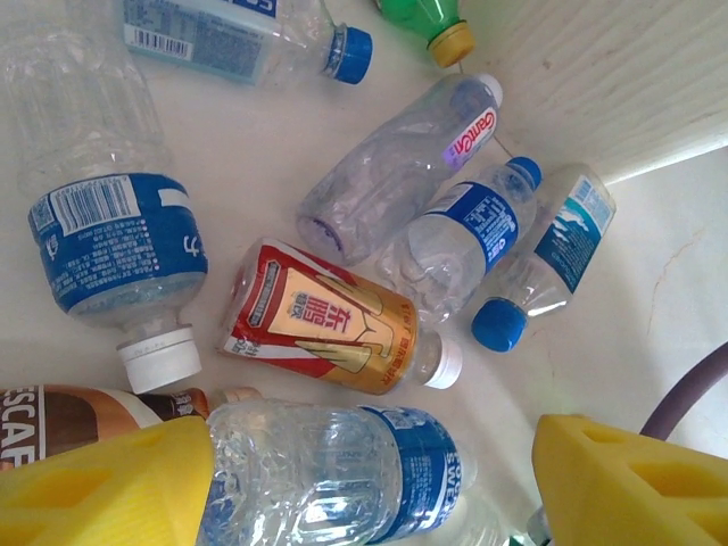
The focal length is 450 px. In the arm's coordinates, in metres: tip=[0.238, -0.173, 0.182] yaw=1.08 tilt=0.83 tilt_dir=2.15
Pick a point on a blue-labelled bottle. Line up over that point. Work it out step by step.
Blue-labelled bottle: pixel (307, 456)
Where the gripper would land: (254, 414)
Gap right in the picture: about 0.019 m
Gap up in the picture: about -0.017 m
Picture right, in the arm's axes = (cos(yaw), sin(yaw)) = (cos(1.08), sin(1.08)) = (0.471, 0.882)
Picture up, in the arm's axes = (-sin(yaw), cos(yaw)) = (-0.882, 0.471)
Move = gap right * picture right + gap up * picture up = 0.019 * (0.471, 0.882) + (-0.017) * (-0.882, 0.471) = (0.024, 0.009) m
Target = tip + move = (0.238, -0.173) + (0.024, 0.009) = (0.262, -0.164) m
Distance to move = sqrt(0.024^2 + 0.009^2) = 0.026 m
Lined up before moving (within 0.02 m)? 0.026 >= 0.02, so no
